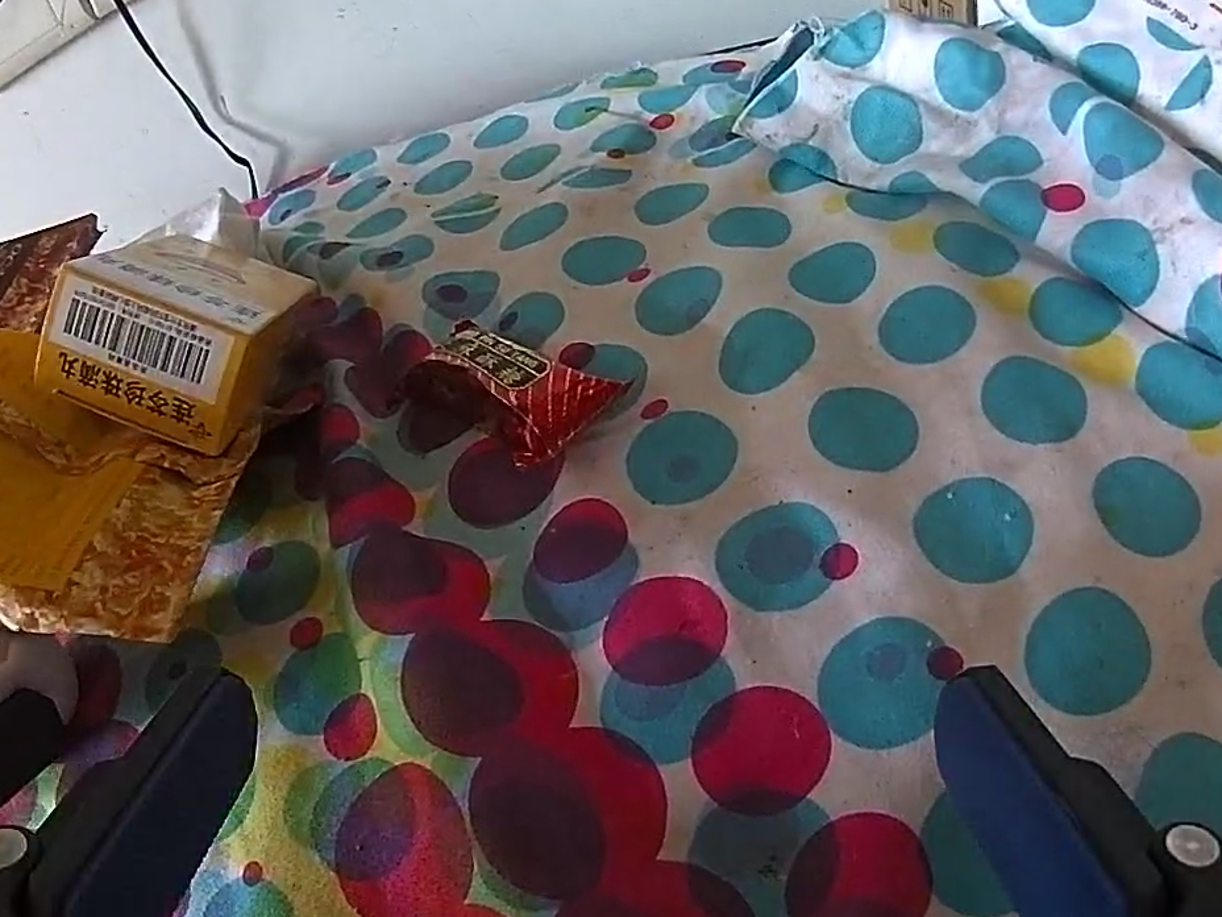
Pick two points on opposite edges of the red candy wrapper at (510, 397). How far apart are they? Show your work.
True span ≈ 2.1 cm
Endpoints: (497, 434), (530, 348)
Span in pixels = √((530 - 497)² + (434 - 348)²) = 92 px
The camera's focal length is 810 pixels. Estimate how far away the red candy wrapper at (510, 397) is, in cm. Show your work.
Depth = focal length · true span / span in pixels = 810 · 2.1 / 92 = 18.5 cm
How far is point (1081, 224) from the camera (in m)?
0.171
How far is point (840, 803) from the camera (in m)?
0.118
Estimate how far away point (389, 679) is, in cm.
14.8
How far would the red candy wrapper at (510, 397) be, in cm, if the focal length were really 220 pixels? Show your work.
Depth = focal length · true span / span in pixels = 220 · 2.1 / 92 = 5.0 cm
